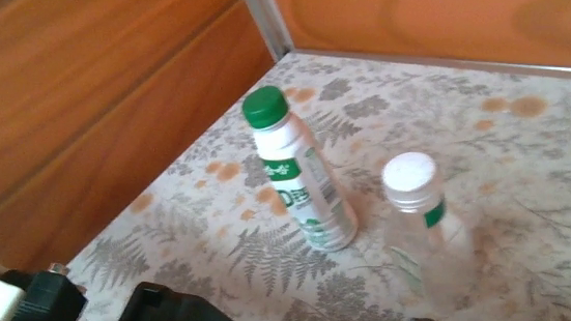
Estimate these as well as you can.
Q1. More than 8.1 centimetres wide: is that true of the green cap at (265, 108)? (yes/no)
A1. No.

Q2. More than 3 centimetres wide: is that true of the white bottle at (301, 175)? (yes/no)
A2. Yes.

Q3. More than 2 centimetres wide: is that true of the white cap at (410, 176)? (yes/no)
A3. Yes.

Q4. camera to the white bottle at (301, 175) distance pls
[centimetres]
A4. ~38.3 centimetres.

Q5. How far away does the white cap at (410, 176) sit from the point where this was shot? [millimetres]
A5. ~281 millimetres.

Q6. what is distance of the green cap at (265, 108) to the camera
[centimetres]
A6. ~34.5 centimetres.

